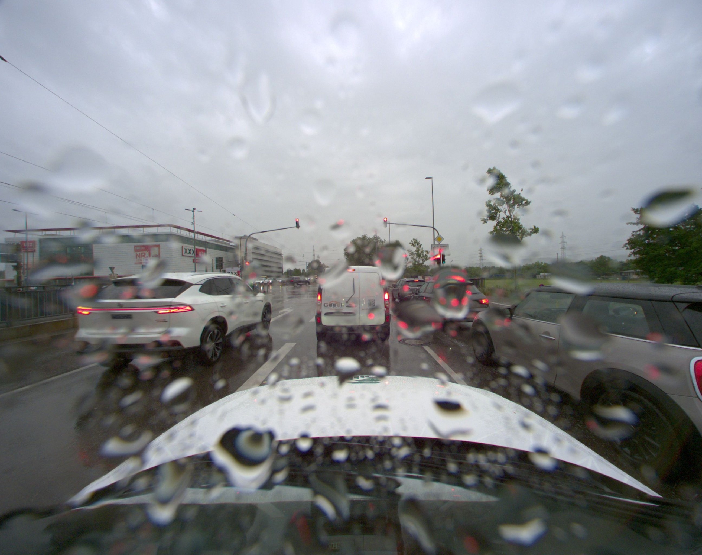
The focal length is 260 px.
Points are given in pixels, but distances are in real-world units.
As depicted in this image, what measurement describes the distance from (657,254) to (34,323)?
49392mm

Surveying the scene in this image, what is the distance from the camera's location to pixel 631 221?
30897 millimetres

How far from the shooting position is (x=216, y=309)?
4.65 m

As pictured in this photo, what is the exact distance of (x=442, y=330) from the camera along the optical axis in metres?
7.37

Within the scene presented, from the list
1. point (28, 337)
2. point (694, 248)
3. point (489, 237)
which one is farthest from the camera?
point (694, 248)

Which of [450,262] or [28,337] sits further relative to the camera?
[450,262]

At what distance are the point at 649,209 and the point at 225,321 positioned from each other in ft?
147

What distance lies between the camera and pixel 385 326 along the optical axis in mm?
5870

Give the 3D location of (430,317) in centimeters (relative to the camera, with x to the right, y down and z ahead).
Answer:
(216, 119, 766)

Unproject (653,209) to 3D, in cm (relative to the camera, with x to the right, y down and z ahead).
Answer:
(3285, -731, 2904)

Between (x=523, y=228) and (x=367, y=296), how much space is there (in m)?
14.1

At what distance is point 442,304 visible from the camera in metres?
7.40

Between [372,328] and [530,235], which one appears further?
[530,235]

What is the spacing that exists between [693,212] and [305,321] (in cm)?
4103

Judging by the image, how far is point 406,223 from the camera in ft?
76.8

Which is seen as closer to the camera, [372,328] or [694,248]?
[372,328]

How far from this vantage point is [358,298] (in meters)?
5.91

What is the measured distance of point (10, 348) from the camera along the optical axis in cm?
590

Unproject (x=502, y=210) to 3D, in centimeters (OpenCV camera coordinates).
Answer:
(918, -404, 1648)

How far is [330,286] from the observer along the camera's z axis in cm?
592

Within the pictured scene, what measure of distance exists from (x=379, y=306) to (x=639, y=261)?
40.9 m

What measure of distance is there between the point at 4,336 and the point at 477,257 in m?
24.5

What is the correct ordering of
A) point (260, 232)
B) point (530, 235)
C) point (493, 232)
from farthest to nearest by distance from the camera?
point (260, 232)
point (493, 232)
point (530, 235)
